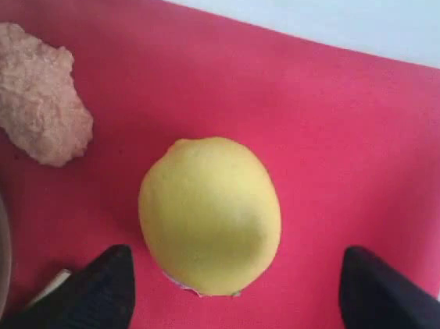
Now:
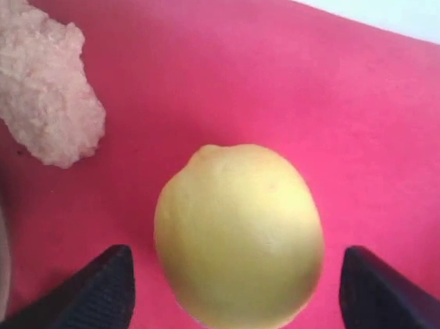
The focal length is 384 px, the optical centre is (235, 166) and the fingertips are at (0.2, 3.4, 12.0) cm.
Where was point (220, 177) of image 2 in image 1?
[190, 160]
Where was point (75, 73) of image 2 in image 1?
[67, 87]
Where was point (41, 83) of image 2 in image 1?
[38, 96]
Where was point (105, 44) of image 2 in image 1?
[91, 63]
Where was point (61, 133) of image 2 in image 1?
[56, 137]
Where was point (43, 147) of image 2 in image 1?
[40, 149]
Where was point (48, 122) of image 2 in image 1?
[45, 127]
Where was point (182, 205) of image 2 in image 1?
[161, 184]
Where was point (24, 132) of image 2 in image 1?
[23, 137]
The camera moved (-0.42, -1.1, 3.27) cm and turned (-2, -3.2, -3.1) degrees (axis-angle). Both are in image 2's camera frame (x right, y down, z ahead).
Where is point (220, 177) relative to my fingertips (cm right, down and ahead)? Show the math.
Same point in image 1: (190, 160)
Lens distortion: small
With the camera's turn undone = (190, 160) rotated by (2, 3.2, 3.1) degrees = (212, 145)
Disparity in y = 145 - 177 = -32 px
Pixels from centre = 145 - 166 = -21 px
Depth = (focal length * move down - pixels from centre * move ahead) / disparity = (384 * (-1.1) - (-21) * 3.27) / (-32) = (-422.4 - (-68.67)) / (-32) = -353.73 / (-32) = 11.1 cm
Right of the camera = (x - centre x) * depth / focal length = (220 - 235) * 11.1 / 384 = -0.4 cm
Down from the camera = (y - centre y) * depth / focal length = (177 - 166) * 11.1 / 384 = 0.3 cm
From the fingertips = (right, down, depth) - fingertips = (-0.4, 0.3, 11.1) - (0.2, 3.4, 12.0) = (-0.6, -3.1, -0.9) cm
Is that point where the fingertips would close? no
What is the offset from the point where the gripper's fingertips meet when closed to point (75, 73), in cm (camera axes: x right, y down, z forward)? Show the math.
Same point in image 1: (67, 87)
Lens distortion: small
With the camera's turn undone = (67, 87) rotated by (2, 3.2, 3.1) degrees = (95, 67)
Disparity in x = 95 - 75 = 20 px
Pixels from centre = 95 - 235 = -140 px
Depth = (focal length * move right - pixels from centre * move ahead) / disparity = (384 * (-0.42) - (-140) * 3.27) / 20 = (-161.28 - (-457.8)) / 20 = 296.52 / 20 = 14.8 cm
Right of the camera = (x - centre x) * depth / focal length = (75 - 235) * 14.8 / 384 = -6.2 cm
Down from the camera = (y - centre y) * depth / focal length = (73 - 166) * 14.8 / 384 = -3.6 cm
From the fingertips = (right, down, depth) - fingertips = (-6.2, -3.6, 14.8) - (0.2, 3.4, 12.0) = (-6.4, -7.0, 2.8) cm
Is that point where the fingertips would close? no
